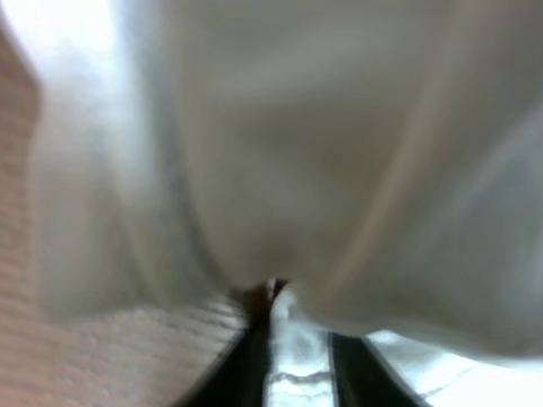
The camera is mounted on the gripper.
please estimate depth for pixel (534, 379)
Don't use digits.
Eleven centimetres
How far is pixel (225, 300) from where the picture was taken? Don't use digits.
Nine centimetres
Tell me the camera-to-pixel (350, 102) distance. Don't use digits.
Seven centimetres
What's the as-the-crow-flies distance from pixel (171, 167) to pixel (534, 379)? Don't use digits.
Twelve centimetres
